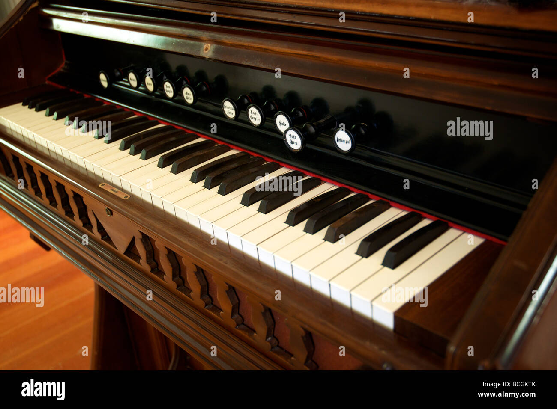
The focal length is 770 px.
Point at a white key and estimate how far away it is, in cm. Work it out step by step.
Position in the image: (420, 279)
Opposite edges: (373, 318), (478, 237)
Size in pixels = √((478 − 373)² + (318 − 237)²) = 133 px
Physical size ≈ 12.0 cm
Depth = focal length × physical size ÷ size in pixels = 770 × 12.0 ÷ 133 = 69.5 cm
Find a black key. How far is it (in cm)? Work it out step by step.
Position in the image: (414, 244)
Opposite edges: (382, 264), (445, 222)
Size in pixels = √((445 − 382)² + (264 − 222)²) = 76 px
Physical size ≈ 7.1 cm
Depth = focal length × physical size ÷ size in pixels = 770 × 7.1 ÷ 76 = 71.9 cm
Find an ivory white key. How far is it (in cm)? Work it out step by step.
Position in the image: (330, 250)
Opposite edges: (291, 273), (396, 211)
Size in pixels = √((396 − 291)² + (273 − 211)²) = 122 px
Physical size ≈ 11.8 cm
Depth = focal length × physical size ÷ size in pixels = 770 × 11.8 ÷ 122 = 74.5 cm
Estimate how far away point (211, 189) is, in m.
0.89
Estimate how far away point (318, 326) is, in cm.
69.7
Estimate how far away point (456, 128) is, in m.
0.76
